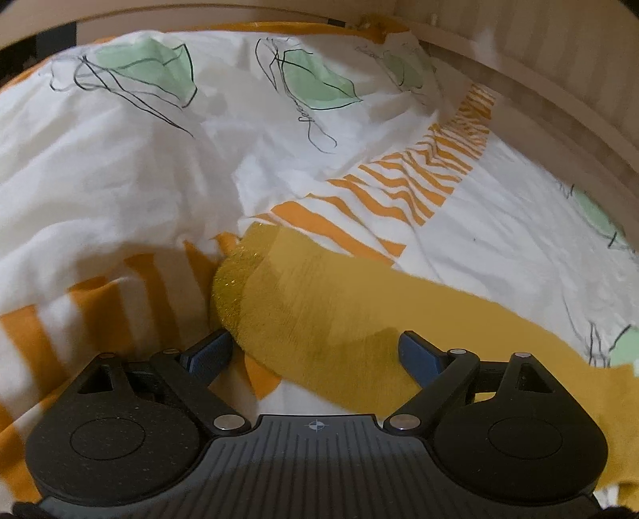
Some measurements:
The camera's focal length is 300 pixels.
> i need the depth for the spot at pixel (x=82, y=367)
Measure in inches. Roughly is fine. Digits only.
3
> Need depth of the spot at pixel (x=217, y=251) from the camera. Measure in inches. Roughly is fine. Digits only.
6
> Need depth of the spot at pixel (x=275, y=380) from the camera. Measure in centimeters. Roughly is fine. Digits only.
12
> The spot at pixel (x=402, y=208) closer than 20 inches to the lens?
Yes
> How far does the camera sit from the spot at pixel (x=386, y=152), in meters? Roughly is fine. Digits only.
0.30
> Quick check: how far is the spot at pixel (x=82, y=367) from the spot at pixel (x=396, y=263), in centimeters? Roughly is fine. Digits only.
17
